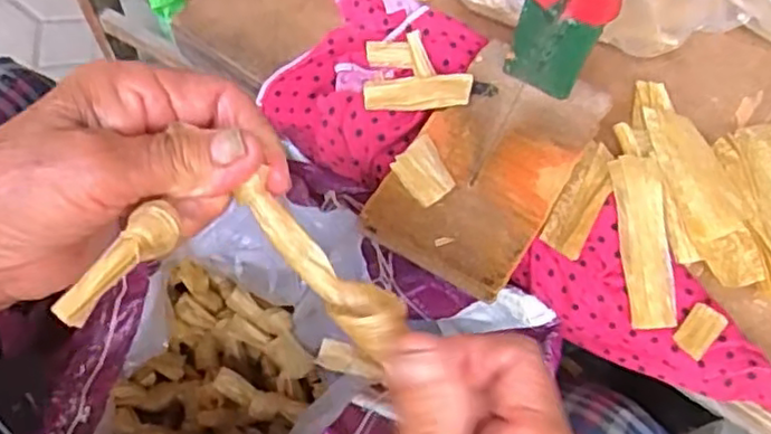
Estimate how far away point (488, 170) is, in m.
0.365
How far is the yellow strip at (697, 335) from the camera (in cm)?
34.6
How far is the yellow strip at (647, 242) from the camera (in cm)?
36.2
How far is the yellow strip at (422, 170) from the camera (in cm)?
36.1
